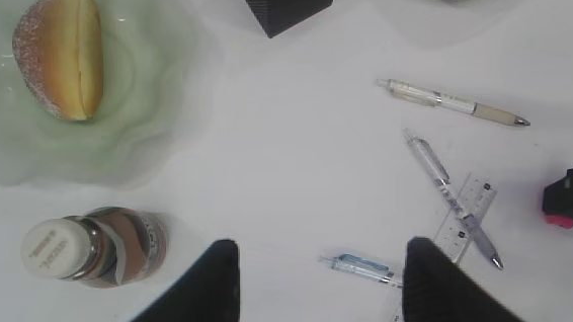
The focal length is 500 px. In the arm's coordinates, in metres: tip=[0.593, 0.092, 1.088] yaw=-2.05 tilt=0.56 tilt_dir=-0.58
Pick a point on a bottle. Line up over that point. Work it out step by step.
Bottle: pixel (110, 246)
Spot straight below the gripper: (293, 250)
Gap right in the picture ~ -0.116 m
Gap up in the picture ~ 0.004 m
Picture right, in the arm's axes = (cos(yaw), sin(yaw)) = (cos(-2.05), sin(-2.05)) = (-0.461, -0.887)
Picture up, in the arm's axes = (-sin(yaw), cos(yaw)) = (0.887, -0.461)
Move = gap right * picture right + gap up * picture up = -0.116 * (-0.461, -0.887) + 0.004 * (0.887, -0.461) = (0.057, 0.101) m
Target = tip + move = (0.593, 0.092) + (0.057, 0.101) = (0.650, 0.193) m
Length of the move = sqrt(0.057**2 + 0.101**2) = 0.116 m
Already lined up (within 0.02 m)? 0.116 >= 0.02, so no
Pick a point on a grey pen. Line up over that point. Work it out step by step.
Grey pen: pixel (423, 150)
Spot straight below the gripper: (293, 250)
Gap right in the picture ~ 0.117 m
Gap up in the picture ~ 0.089 m
Picture right, in the arm's axes = (cos(yaw), sin(yaw)) = (cos(-2.05), sin(-2.05)) = (-0.461, -0.887)
Picture up, in the arm's axes = (-sin(yaw), cos(yaw)) = (0.887, -0.461)
Move = gap right * picture right + gap up * picture up = 0.117 * (-0.461, -0.887) + 0.089 * (0.887, -0.461) = (0.025, -0.145) m
Target = tip + move = (0.593, 0.092) + (0.025, -0.145) = (0.618, -0.053) m
Length of the move = sqrt(0.025**2 + (-0.145)**2) = 0.147 m
Already lined up (within 0.02 m)? 0.147 >= 0.02, so no
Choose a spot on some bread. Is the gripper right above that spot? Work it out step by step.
Bread: pixel (59, 35)
Spot straight below the gripper: (293, 250)
Gap right in the picture ~ -0.189 m
Gap up in the picture ~ 0.167 m
Picture right, in the arm's axes = (cos(yaw), sin(yaw)) = (cos(-2.05), sin(-2.05)) = (-0.461, -0.887)
Picture up, in the arm's axes = (-sin(yaw), cos(yaw)) = (0.887, -0.461)
Move = gap right * picture right + gap up * picture up = -0.189 * (-0.461, -0.887) + 0.167 * (0.887, -0.461) = (0.235, 0.091) m
Target = tip + move = (0.593, 0.092) + (0.235, 0.091) = (0.828, 0.183) m
Length of the move = sqrt(0.235**2 + 0.091**2) = 0.252 m
Lined up (within 0.02 m)? 0.252 >= 0.02, so no
